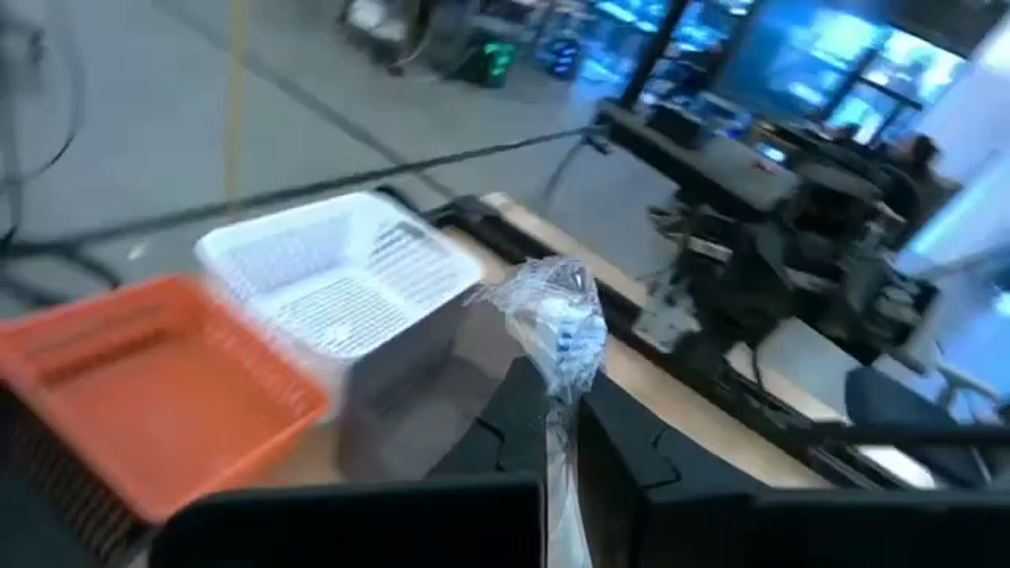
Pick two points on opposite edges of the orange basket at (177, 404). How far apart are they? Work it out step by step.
Real span ≈ 12.3 cm
Opposite edges: (77, 456), (226, 307)
Span in the image = √((226 - 77)² + (456 - 307)²) = 211 px
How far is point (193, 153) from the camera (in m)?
2.038
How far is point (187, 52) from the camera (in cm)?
274.5
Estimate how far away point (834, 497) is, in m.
0.035
